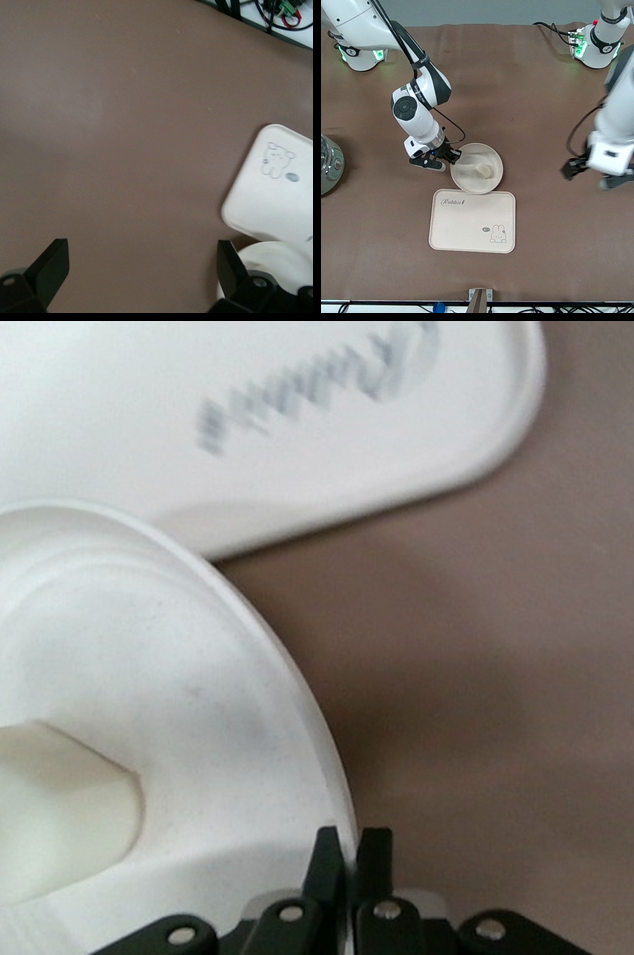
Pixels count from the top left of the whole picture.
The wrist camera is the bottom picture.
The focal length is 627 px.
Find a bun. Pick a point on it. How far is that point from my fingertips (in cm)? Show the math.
Where the fingertips would meet: at (354, 862), depth ≈ 16.4 cm
Bun: at (31, 810), depth ≈ 17.9 cm
Ahead = object depth - fingertip depth = 17.9 - 16.4 = 1.5 cm
Right of the fingertips ≈ -9.5 cm
Down from the fingertips ≈ -0.9 cm
Distance = sqrt(ahead^2 + right^2 + down^2) = sqrt(1.5^2 + (-9.5)^2 + (-0.9)^2) = 9.7 cm
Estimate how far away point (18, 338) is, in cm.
23.1
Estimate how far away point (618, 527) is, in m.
0.180
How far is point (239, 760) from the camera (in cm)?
18.3
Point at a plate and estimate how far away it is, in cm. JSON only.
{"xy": [197, 681], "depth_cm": 18.3}
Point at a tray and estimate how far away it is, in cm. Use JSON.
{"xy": [197, 391], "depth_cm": 21.3}
